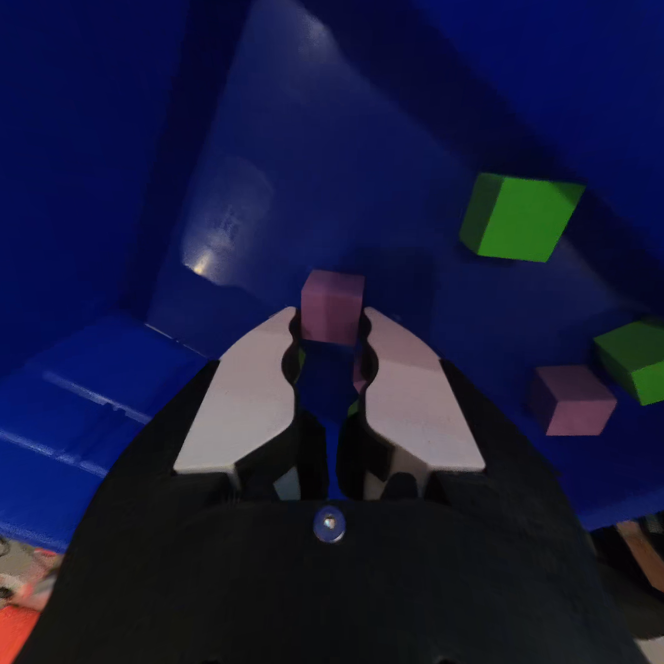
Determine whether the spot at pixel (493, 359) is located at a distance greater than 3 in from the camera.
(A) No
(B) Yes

B

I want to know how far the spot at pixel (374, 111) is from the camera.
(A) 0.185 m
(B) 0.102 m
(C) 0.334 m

B

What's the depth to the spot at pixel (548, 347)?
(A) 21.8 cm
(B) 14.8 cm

B

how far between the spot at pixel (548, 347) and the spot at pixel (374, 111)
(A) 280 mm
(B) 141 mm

B

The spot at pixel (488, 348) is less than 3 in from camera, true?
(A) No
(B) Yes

A

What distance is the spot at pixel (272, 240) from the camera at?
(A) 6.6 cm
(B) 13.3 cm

B

